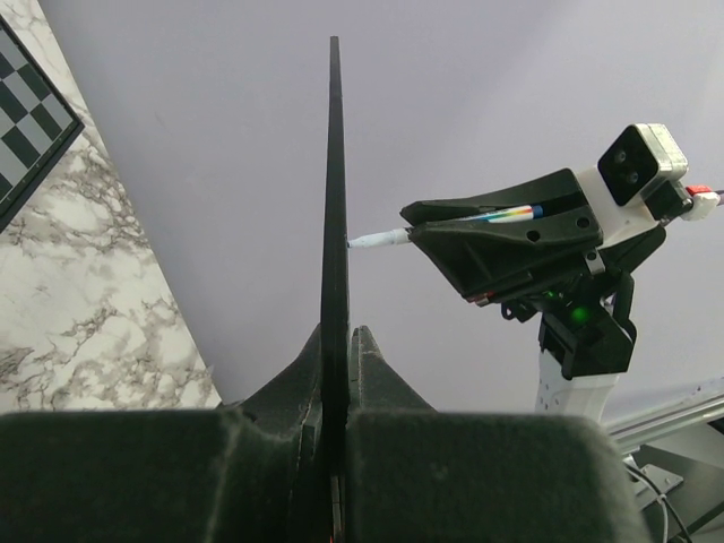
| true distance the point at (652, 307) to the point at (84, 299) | 84cm |
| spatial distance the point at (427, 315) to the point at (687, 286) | 44cm |
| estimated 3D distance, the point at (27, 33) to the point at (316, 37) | 38cm |
